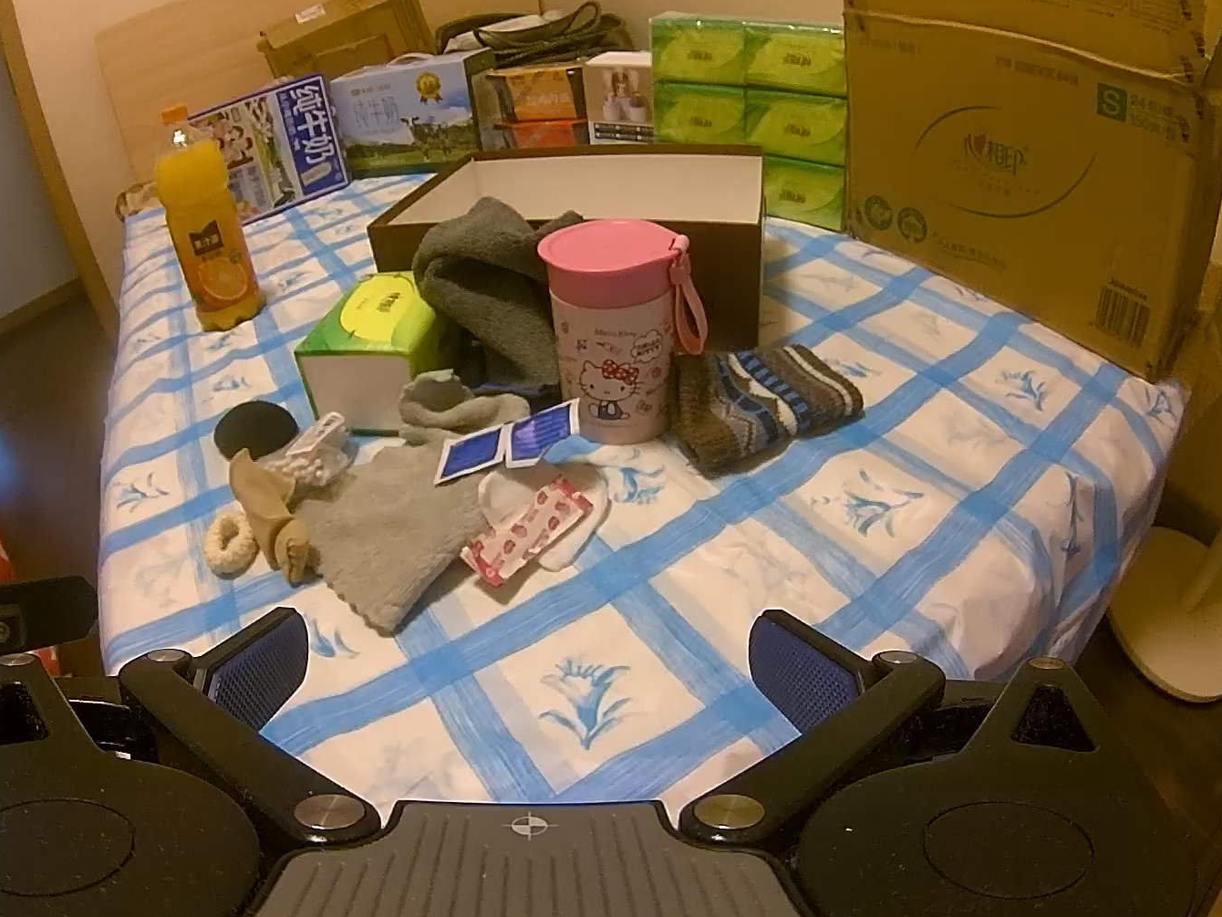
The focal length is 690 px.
The breadth of the pink-lidded cup is about 100 mm.
The span of the pink-lidded cup along its longest direction is 156 mm.
Measured in 3D, the distance from the orange juice bottle near (202,222) to the dark grey towel near (476,266) is 390 mm.
